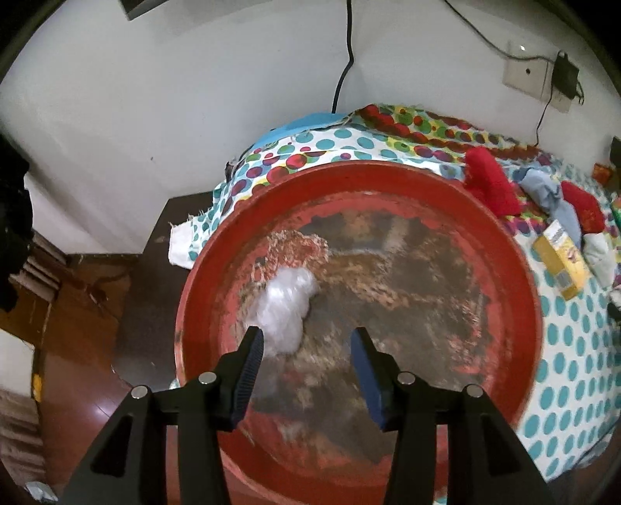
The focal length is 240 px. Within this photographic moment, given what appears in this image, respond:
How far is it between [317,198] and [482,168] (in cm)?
20.0

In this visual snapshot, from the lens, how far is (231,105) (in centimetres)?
33.7

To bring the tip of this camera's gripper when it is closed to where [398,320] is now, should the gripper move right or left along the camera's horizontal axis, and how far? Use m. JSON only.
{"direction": "right", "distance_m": 0.080}

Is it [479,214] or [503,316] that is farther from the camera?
[479,214]

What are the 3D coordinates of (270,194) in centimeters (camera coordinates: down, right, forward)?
(-7.7, -3.8, 24.2)

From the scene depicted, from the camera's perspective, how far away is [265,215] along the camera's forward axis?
0.832 ft

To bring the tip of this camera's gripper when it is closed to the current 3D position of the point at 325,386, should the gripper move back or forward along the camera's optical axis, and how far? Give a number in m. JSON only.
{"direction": "forward", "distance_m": 0.048}

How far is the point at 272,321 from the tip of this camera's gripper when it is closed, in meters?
0.047

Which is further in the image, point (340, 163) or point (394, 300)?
point (340, 163)

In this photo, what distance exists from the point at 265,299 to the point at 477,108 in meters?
0.432

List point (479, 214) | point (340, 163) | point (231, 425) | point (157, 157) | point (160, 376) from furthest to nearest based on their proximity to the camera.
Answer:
point (157, 157), point (160, 376), point (340, 163), point (479, 214), point (231, 425)

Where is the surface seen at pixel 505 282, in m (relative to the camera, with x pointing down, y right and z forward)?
(0.015, 0.196, 0.175)

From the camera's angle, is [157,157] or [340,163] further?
[157,157]

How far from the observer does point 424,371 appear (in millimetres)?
167

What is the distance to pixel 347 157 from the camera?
0.265 meters

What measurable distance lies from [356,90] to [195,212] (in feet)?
1.445

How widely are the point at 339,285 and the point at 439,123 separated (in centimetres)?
31.7

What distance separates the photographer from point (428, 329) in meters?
0.182

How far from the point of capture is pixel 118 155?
438mm

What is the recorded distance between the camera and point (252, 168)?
0.297 metres

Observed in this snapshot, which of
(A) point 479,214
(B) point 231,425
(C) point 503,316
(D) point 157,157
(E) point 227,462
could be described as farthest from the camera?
(D) point 157,157

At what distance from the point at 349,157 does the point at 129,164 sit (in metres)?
0.590

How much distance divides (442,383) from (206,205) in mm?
568

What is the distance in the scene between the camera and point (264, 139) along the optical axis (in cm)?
32.5

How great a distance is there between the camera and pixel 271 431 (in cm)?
16.5

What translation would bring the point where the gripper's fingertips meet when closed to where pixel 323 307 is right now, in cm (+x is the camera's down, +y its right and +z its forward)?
(0.1, 1.5, 8.0)

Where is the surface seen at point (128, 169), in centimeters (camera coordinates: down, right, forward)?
(-27.5, -49.6, 48.8)
